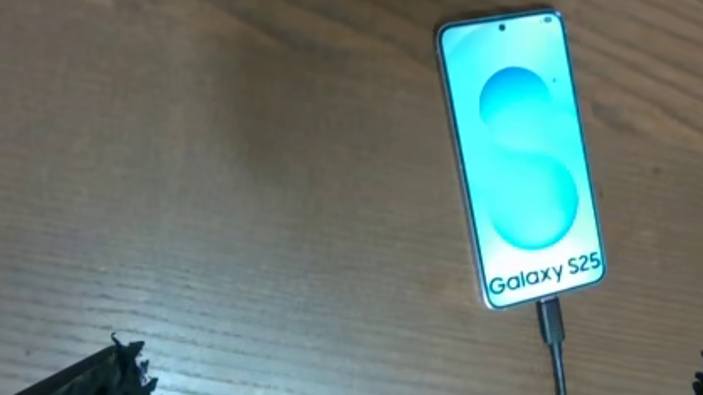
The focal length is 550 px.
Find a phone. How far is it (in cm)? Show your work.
Location: (503, 52)
Edge pixels: (497, 16), (546, 294)
Apparent size = √((546 - 497)² + (294 - 16)²) = 282 px
True size ≈ 14.4 cm
Distance from the camera = focal length × true size / apparent size = 550 × 14.4 / 282 = 28.1 cm
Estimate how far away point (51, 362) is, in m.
0.234
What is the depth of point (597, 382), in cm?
30.1
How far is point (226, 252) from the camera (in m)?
0.251
